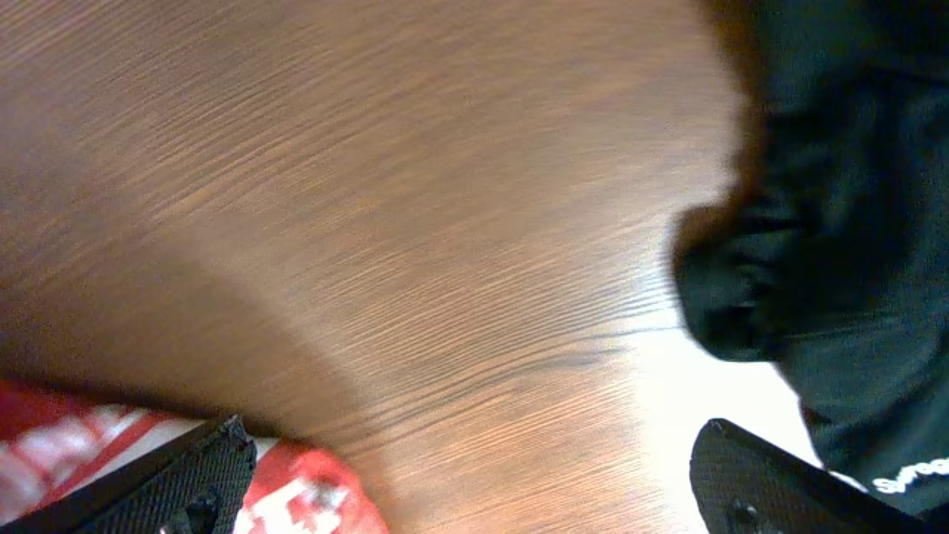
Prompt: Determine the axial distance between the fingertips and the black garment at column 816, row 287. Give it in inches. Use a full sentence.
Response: For the fingertips to be even with the black garment at column 816, row 287, the arm must advance 5.3 in.

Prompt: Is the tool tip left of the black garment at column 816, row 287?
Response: Yes

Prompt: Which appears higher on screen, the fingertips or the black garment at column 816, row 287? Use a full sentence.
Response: The black garment at column 816, row 287 is higher in the camera image.

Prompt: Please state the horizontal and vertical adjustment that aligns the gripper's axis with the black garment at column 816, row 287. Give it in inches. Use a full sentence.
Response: The gripper should go 6.6 in to the right and 1.4 in down.

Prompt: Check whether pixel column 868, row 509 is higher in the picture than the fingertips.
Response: No.

